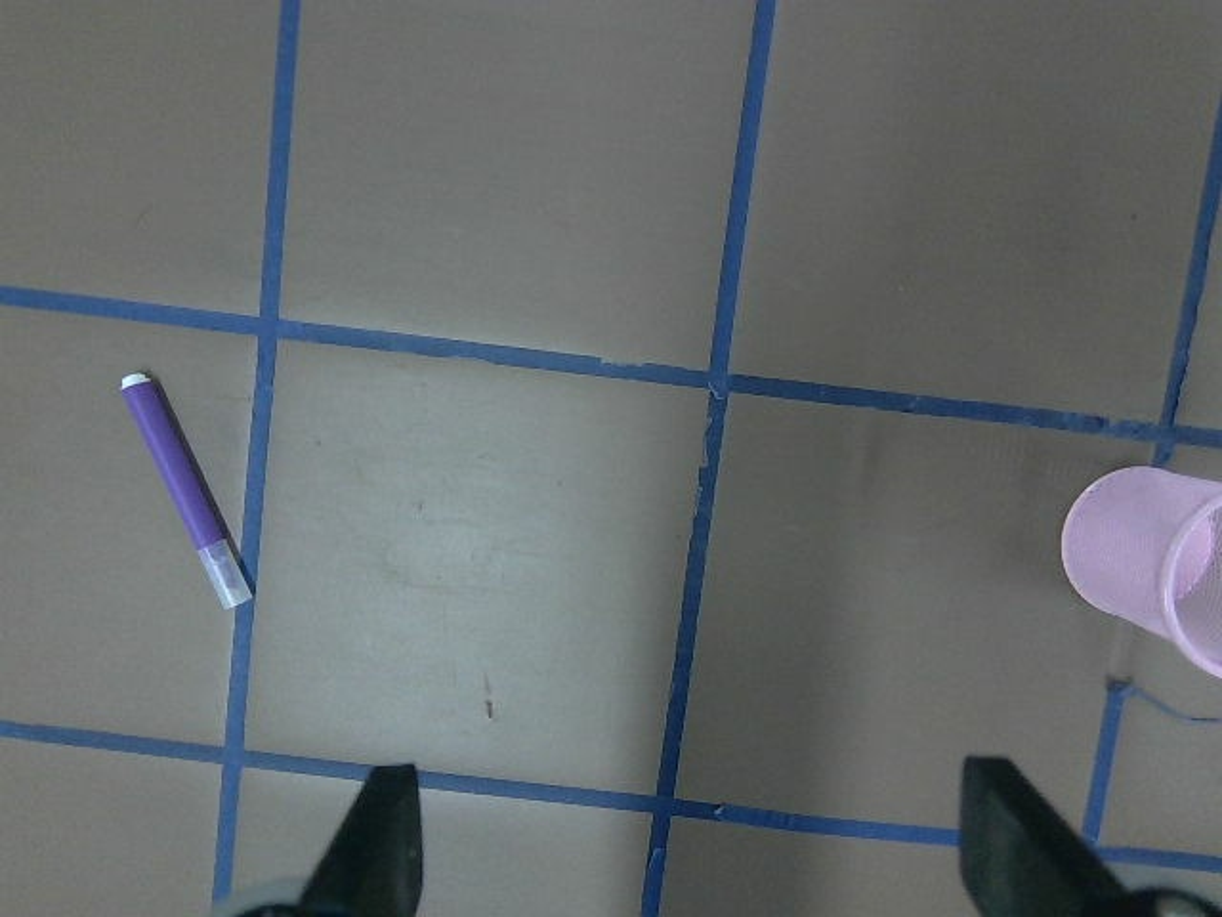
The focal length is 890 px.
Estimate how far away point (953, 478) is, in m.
0.477
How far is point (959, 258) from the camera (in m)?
0.465
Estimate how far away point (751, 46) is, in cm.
45.4
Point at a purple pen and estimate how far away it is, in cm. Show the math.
Location: (142, 392)
Edge pixels: (133, 375), (240, 603)
Size in the image = sqrt((240 - 133)^2 + (603 - 375)^2) = 252 px
True size ≈ 13.3 cm
Distance = focal length * true size / size in the image = 890 * 13.3 / 252 = 47.0 cm
